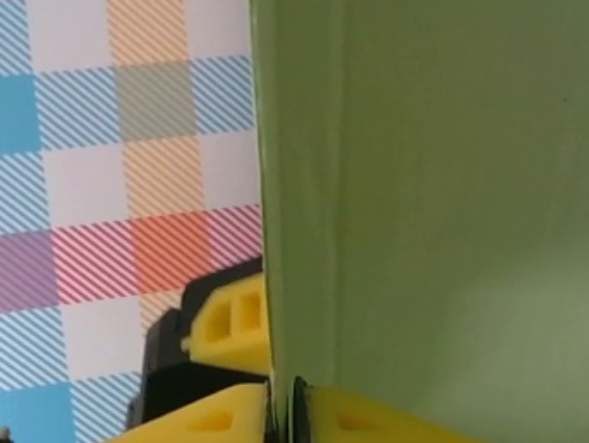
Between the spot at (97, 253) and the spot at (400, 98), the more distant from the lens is the spot at (97, 253).
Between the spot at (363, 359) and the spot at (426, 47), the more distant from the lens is the spot at (363, 359).
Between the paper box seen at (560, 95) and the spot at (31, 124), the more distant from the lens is the spot at (31, 124).
